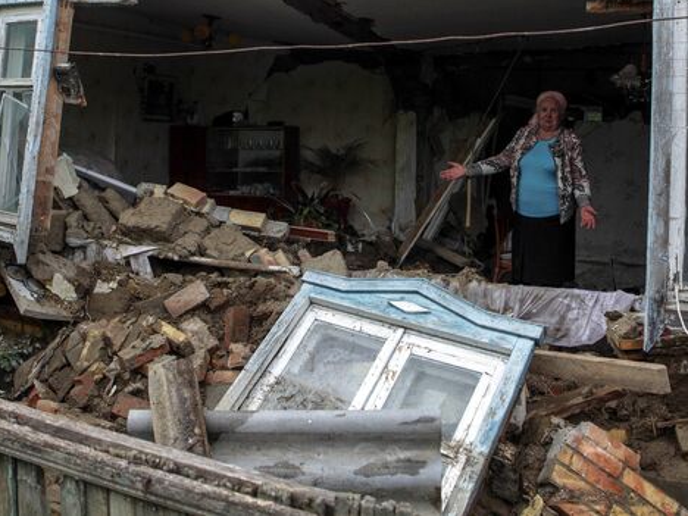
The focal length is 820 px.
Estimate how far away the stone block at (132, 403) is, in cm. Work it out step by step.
Edge pixels: (112, 413), (147, 400)
True size ≈ 20.6 cm
Apparent size = √((147 − 112)² + (413 − 400)²) = 37 px
Depth = focal length × true size ÷ apparent size = 820 × 20.6 ÷ 37 = 456.5 cm
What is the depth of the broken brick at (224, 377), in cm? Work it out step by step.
Edge pixels: (206, 377), (237, 377)
True size ≈ 17.2 cm
Apparent size = 237 − 206 = 31 px
Depth = focal length × true size ÷ apparent size = 820 × 17.2 ÷ 31 = 455.0 cm
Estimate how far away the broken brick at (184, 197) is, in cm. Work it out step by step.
Edge pixels: (168, 187), (205, 204)
True size ≈ 33.2 cm
Apparent size = √((205 − 168)² + (204 − 187)²) = 41 px
Depth = focal length × true size ÷ apparent size = 820 × 33.2 ÷ 41 = 664.0 cm
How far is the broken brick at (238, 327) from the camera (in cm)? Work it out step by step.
Edge pixels: (237, 305), (235, 342)
True size ≈ 23.0 cm
Apparent size = √((237 − 235)² + (342 − 305)²) = 37 px
Depth = focal length × true size ÷ apparent size = 820 × 23.0 ÷ 37 = 509.7 cm
